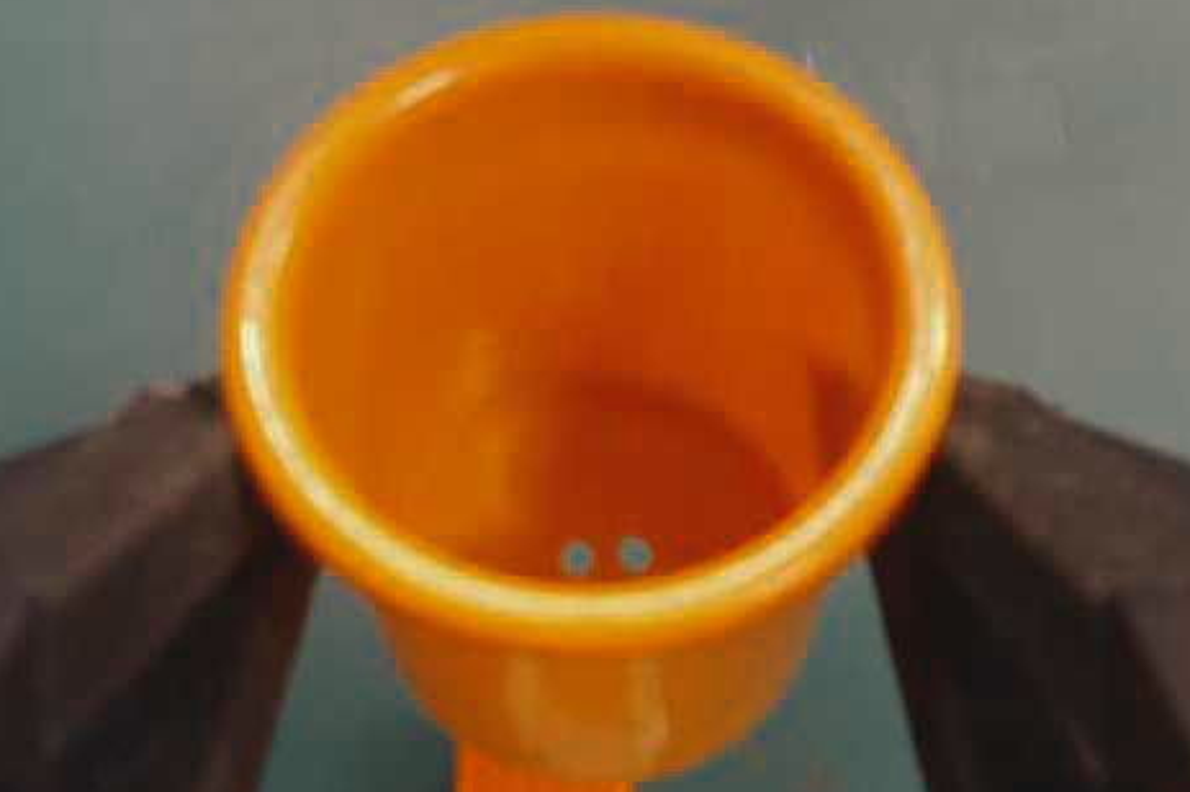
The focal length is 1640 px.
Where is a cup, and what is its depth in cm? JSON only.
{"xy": [589, 353], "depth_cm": 15.8}
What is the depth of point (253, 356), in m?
0.119
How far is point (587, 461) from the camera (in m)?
0.163
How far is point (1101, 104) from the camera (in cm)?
28.6
